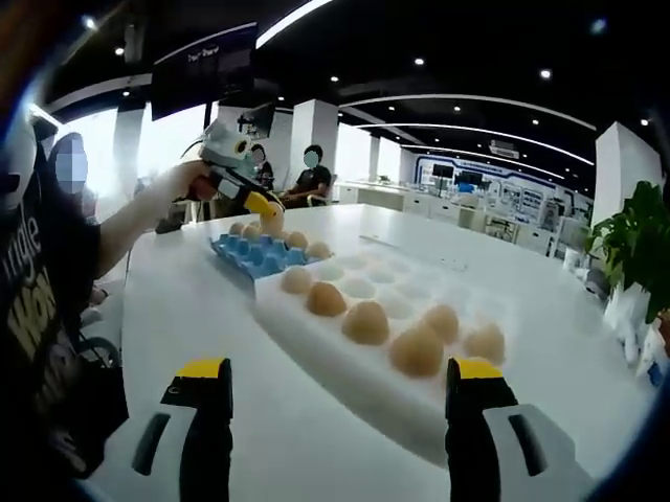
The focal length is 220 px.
point (264, 269) depth estimate - 312 mm
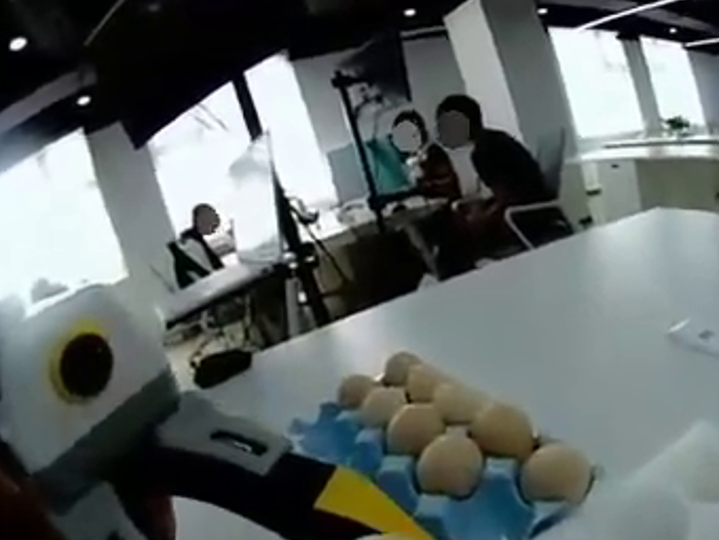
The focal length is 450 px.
point (250, 464) depth estimate - 148 mm
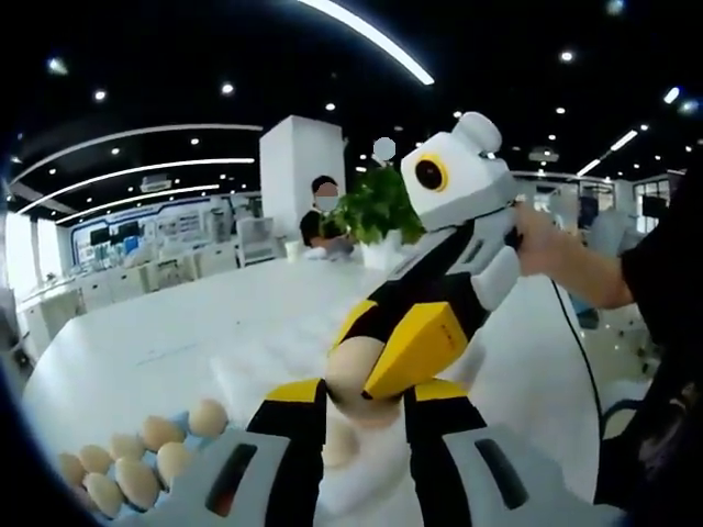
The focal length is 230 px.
point (166, 226) depth estimate - 4610 mm
